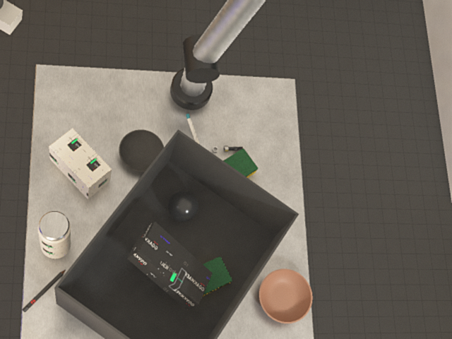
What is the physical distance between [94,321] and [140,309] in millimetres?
154

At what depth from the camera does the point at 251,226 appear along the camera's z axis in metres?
1.666

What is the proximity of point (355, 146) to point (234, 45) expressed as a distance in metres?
0.552

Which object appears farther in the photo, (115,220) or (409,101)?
(409,101)

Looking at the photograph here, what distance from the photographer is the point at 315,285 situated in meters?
2.391

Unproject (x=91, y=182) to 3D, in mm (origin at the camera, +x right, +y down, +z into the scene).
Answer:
(-278, 27, 1553)

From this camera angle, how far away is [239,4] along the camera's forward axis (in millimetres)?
1377

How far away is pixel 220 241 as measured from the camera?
1.640 meters

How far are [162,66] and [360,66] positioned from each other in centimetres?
71.7

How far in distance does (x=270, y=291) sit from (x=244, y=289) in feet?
0.456

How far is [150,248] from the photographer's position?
4.804 feet

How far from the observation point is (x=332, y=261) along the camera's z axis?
7.970ft

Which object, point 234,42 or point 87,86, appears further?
point 234,42

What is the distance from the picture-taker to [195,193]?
166.7 centimetres

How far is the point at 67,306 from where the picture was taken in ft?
4.837

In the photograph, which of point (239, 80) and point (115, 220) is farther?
point (239, 80)

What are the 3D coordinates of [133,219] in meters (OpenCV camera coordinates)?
(-0.201, 0.108, 1.620)

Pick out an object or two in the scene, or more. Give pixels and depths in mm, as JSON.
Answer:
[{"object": "bowl", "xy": [285, 296], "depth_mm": 1625}]
